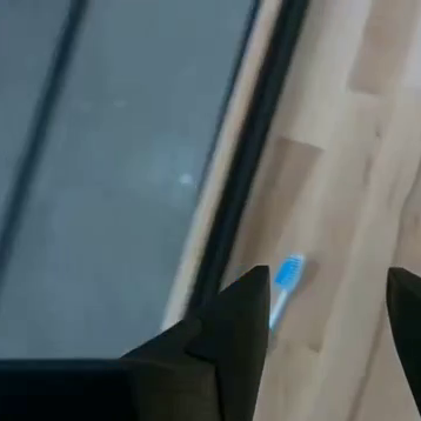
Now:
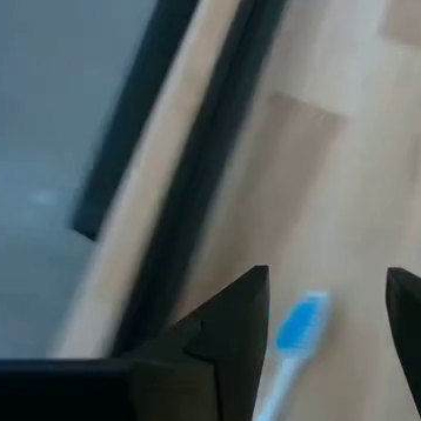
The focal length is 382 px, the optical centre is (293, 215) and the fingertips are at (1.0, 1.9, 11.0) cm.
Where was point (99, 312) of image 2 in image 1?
[189, 266]
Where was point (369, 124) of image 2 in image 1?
[337, 151]
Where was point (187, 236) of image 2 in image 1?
[230, 226]
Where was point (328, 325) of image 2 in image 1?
[305, 273]
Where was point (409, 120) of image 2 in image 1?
[365, 145]
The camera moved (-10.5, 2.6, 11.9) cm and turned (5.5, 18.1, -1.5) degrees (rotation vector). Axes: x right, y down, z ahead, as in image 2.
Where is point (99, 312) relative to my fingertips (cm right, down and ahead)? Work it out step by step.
In image 1: (189, 266)
Lens distortion: small
With the camera's turn undone = (189, 266) rotated by (-5.5, -18.1, 1.5) degrees = (36, 310)
Parallax in x = 36 - 99 = -63 px
Pixels from centre = 36 - 293 = -257 px
Depth = (focal length * move right - pixels from centre * move ahead) / parallax = (382 * (-10.5) - (-257) * 11.9) / (-63) = (-4011 - (-3058.3)) / (-63) = -952.7 / (-63) = 15.1 cm
Right of the camera = (x - centre x) * depth / focal length = (99 - 293) * 15.1 / 382 = -7.7 cm
Down from the camera = (y - centre y) * depth / focal length = (312 - 215) * 15.1 / 382 = 3.8 cm
Offset = (right, down, depth) - fingertips = (-7.7, 3.8, 15.1) - (1.0, 1.9, 11.0) = (-8.7, 1.9, 4.1) cm
Between the fingers? no
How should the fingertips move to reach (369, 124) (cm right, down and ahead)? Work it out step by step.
In image 1: (337, 151)
Lens distortion: small
With the camera's turn undone = (337, 151) rotated by (-5.5, -18.1, 1.5) degrees = (216, 187)
Parallax in x = 216 - 369 = -153 px
Pixels from centre = 216 - 293 = -77 px
Depth = (focal length * move right - pixels from centre * move ahead) / parallax = (382 * (-10.5) - (-77) * 11.9) / (-153) = (-4011 - (-916.3)) / (-153) = -3094.7 / (-153) = 20.2 cm
Right of the camera = (x - centre x) * depth / focal length = (369 - 293) * 20.2 / 382 = 4.0 cm
Down from the camera = (y - centre y) * depth / focal length = (124 - 215) * 20.2 / 382 = -4.8 cm
Offset = (right, down, depth) - fingertips = (4.0, -4.8, 20.2) - (1.0, 1.9, 11.0) = (3.0, -6.7, 9.2) cm
Between the fingers? no
